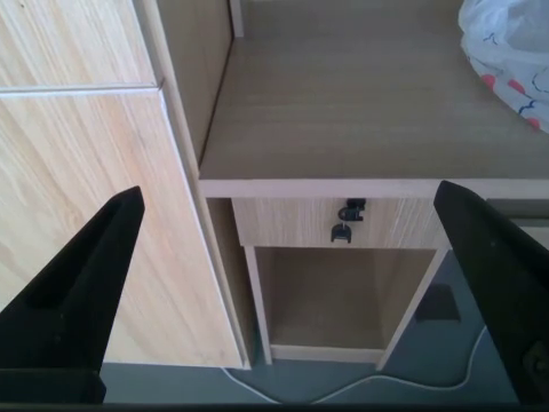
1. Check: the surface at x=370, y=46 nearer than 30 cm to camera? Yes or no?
No
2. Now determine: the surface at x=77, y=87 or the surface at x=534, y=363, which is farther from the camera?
The surface at x=77, y=87
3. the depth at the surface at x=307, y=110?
48.0 cm
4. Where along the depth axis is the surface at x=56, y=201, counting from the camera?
45.2 cm
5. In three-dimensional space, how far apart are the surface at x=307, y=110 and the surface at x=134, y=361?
81.4 cm
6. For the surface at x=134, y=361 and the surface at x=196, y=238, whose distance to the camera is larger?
The surface at x=134, y=361
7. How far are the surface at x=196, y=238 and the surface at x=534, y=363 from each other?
44.5 cm
